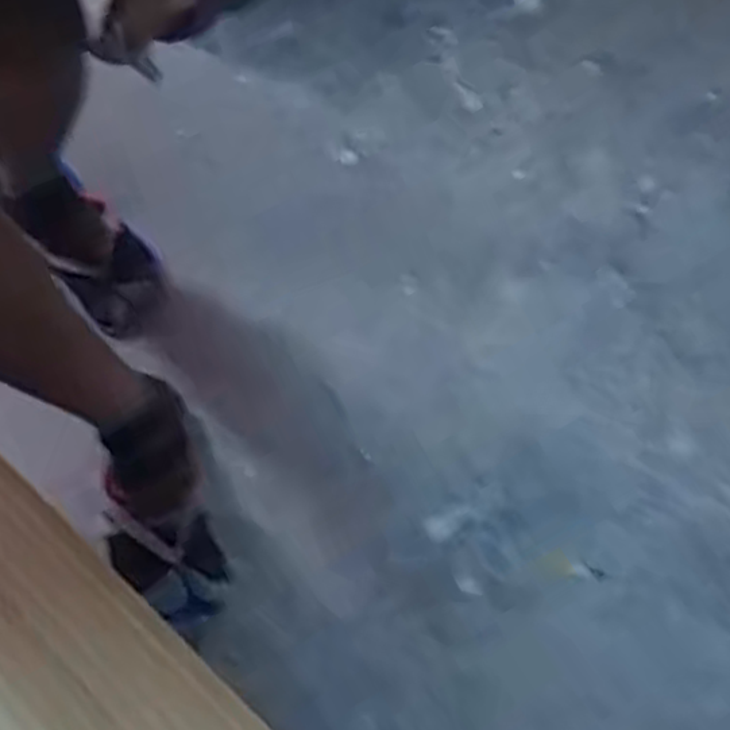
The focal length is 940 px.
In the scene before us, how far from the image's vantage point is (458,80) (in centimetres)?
129.4

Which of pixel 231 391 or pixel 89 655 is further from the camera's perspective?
pixel 231 391

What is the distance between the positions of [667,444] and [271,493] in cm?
41.7

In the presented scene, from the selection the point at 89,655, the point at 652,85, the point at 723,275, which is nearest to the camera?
the point at 89,655

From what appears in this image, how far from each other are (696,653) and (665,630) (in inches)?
1.22

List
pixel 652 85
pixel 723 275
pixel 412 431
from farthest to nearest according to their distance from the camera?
1. pixel 652 85
2. pixel 723 275
3. pixel 412 431

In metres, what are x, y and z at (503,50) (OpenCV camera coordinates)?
(0.205, -0.463, 1.358)

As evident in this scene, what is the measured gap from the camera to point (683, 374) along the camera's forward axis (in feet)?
3.49

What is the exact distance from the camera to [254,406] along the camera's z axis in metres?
1.07

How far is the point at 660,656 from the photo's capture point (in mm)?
883

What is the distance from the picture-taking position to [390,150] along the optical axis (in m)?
1.26

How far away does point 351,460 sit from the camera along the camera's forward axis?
101.7 centimetres

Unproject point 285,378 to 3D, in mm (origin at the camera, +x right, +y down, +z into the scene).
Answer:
(-91, 14, 1084)

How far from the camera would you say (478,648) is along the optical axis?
917mm

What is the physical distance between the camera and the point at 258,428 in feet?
3.46

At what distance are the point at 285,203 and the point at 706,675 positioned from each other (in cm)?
72.7

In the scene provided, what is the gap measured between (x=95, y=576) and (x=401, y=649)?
504 mm

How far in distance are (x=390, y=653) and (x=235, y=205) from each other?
1.975 ft

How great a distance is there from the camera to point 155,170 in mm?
1229

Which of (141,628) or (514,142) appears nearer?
(141,628)

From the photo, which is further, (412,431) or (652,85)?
(652,85)

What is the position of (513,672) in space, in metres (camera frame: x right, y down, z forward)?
(0.136, 0.281, 0.902)

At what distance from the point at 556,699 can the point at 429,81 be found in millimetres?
827
